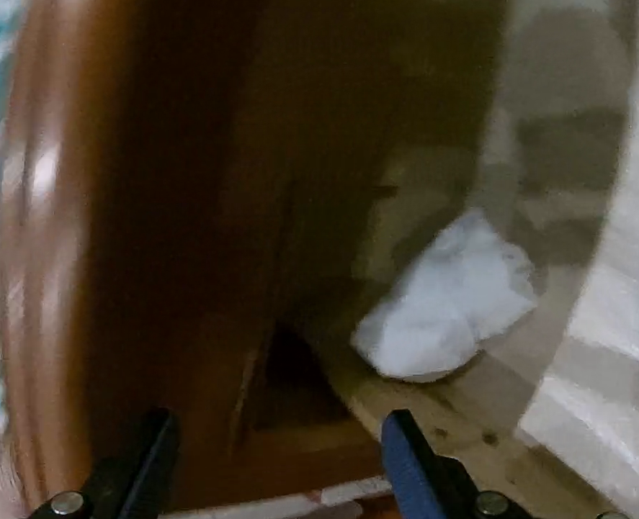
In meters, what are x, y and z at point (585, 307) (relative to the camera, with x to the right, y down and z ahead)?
(0.115, 0.018, 0.165)

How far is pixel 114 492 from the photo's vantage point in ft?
0.237

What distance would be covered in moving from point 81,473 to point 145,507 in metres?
0.065

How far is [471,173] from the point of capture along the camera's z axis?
221 mm

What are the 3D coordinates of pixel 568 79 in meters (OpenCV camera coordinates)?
(0.117, -0.086, 0.171)

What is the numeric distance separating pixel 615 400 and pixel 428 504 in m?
0.123

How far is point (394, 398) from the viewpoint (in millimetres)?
191

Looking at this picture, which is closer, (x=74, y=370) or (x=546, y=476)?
(x=74, y=370)

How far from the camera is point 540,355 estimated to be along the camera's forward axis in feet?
0.593

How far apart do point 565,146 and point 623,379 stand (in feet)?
0.341

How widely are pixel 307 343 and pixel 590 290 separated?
0.142m

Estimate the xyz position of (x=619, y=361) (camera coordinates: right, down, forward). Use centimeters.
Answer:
(12.5, 3.8, 14.8)

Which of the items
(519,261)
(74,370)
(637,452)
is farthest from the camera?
(519,261)

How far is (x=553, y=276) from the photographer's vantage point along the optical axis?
180 mm

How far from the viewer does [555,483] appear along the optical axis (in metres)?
0.153

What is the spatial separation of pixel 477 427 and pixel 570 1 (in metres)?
0.211

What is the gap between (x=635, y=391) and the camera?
0.460ft

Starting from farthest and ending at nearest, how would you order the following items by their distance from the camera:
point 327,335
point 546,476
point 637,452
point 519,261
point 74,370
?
1. point 327,335
2. point 519,261
3. point 546,476
4. point 637,452
5. point 74,370

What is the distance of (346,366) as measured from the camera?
20.8cm

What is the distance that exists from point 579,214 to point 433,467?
139 millimetres

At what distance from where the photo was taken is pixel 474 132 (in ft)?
0.716

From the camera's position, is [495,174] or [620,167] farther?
[495,174]

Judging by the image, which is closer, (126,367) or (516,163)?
(126,367)
